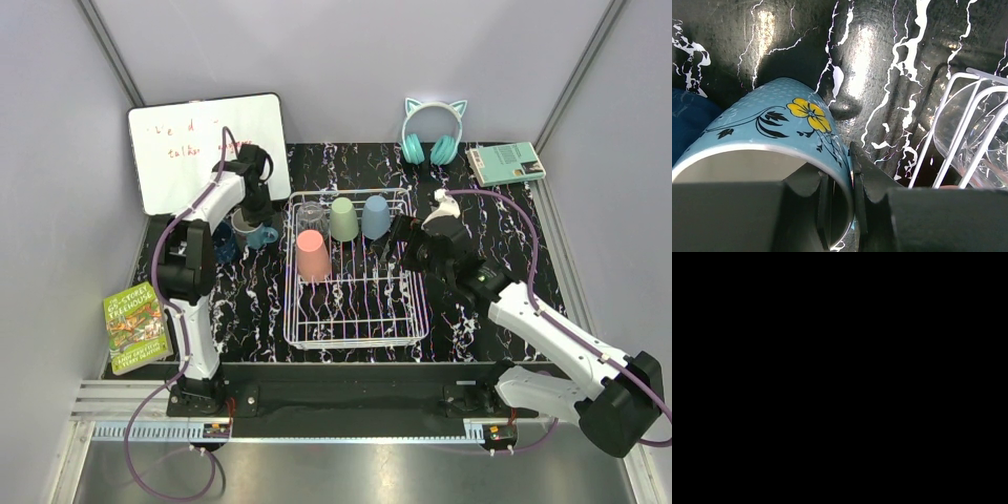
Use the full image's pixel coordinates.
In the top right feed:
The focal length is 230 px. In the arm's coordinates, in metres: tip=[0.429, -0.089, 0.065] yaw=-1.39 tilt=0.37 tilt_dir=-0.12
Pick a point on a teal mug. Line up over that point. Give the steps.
Teal mug: pixel (770, 125)
Going straight down, the gripper lands at: (844, 143)
Error right in the picture ≈ -0.034 m
Error up in the picture ≈ 0.040 m
Picture right, in the arm's axes = (cos(yaw), sin(yaw)) = (cos(-1.39), sin(-1.39)) = (0.180, -0.984)
Picture up, in the arm's axes = (-sin(yaw), cos(yaw)) = (0.984, 0.180)
Move = error right × picture right + error up × picture up = -0.034 × (0.180, -0.984) + 0.040 × (0.984, 0.180) = (0.033, 0.041) m
Goal = tip + move = (0.429, -0.089) + (0.033, 0.041) = (0.462, -0.048) m
Distance to move = √(0.033² + 0.041²) = 0.053 m
Lined up already (within 0.02 m)? 0.053 ≥ 0.02, so no
